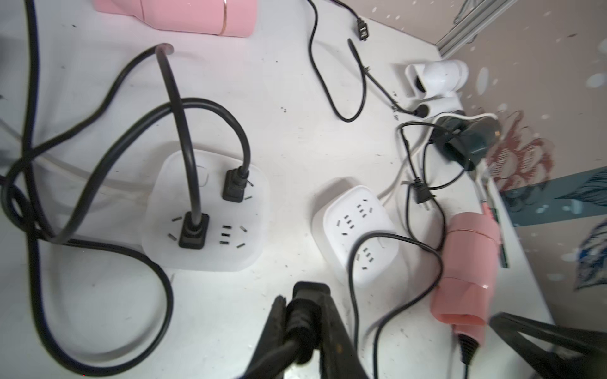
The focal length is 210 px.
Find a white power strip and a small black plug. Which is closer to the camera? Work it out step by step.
White power strip: at (355, 215), depth ~ 25.5 cm
Small black plug: at (193, 236), depth ~ 16.8 cm
Comparison: 16.8 < 25.5
Closer to the camera: small black plug
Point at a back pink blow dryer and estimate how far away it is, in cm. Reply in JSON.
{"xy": [222, 17], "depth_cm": 24.1}
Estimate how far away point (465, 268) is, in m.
0.285
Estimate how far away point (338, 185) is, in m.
0.296
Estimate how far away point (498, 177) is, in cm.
56.2
